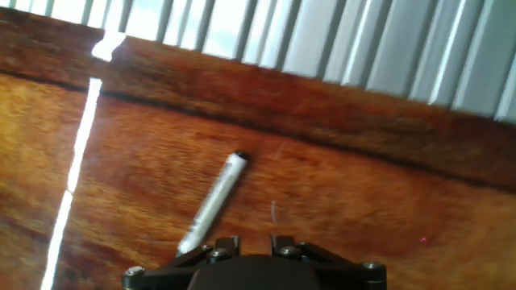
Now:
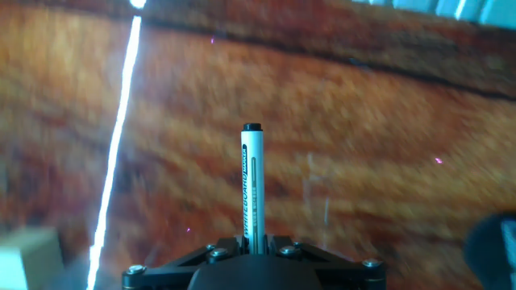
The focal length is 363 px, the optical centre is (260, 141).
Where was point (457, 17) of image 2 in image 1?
[434, 101]
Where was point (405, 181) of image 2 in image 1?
[391, 274]
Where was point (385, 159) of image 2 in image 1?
[369, 249]
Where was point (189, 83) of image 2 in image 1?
[150, 162]
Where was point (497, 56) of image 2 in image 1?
[477, 141]
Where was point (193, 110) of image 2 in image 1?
[153, 193]
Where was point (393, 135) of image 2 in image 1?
[375, 223]
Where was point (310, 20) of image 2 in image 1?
[284, 100]
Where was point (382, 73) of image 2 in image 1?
[361, 156]
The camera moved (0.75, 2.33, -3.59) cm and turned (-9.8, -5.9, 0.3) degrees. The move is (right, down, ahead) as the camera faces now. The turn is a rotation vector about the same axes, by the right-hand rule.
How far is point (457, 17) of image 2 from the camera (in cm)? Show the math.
In image 1: (434, 101)
Lens distortion: small
Corrected for the turn = (434, 101) rotated by (9.8, 5.9, -0.3) degrees = (490, 31)
Parallax in x = 490 - 457 = 33 px
Pixels from centre = 490 - 260 = 230 px
Depth = (focal length · move right - pixels from centre · move ahead) / parallax = (363 · 0.75 - 230 · (-3.59)) / 33 = (272.25 - (-825.7)) / 33 = 1097.95 / 33 = 33.3 cm
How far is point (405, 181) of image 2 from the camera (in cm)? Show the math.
In image 1: (391, 274)
Lens distortion: small
Corrected for the turn = (391, 274) rotated by (9.8, 5.9, -0.3) degrees = (428, 210)
Parallax in y = 210 - 181 = 29 px
Pixels from centre = 210 - 141 = 69 px
Depth = (focal length · move down - pixels from centre · move ahead) / parallax = (363 · 2.33 - 69 · (-3.59)) / 29 = (845.79 - (-247.71)) / 29 = 1093.5 / 29 = 37.7 cm
